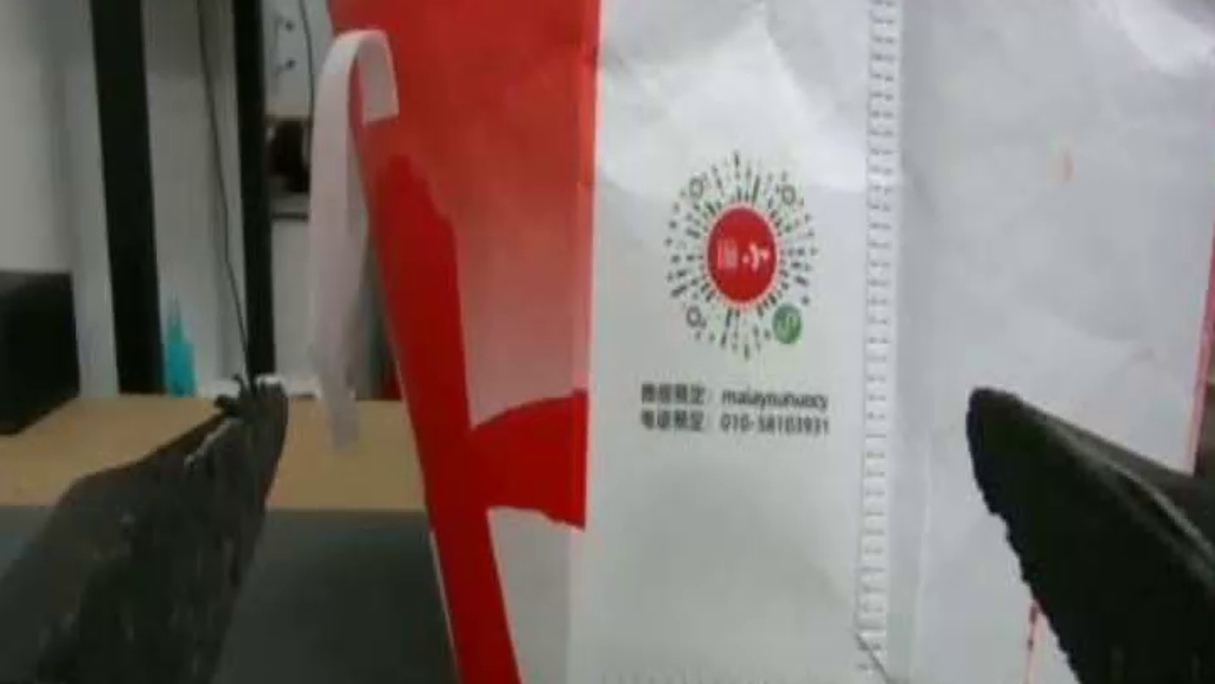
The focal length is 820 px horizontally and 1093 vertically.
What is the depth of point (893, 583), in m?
0.244
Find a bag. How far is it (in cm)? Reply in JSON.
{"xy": [772, 144], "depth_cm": 23.7}
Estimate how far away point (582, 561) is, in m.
0.246
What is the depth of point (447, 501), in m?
0.287
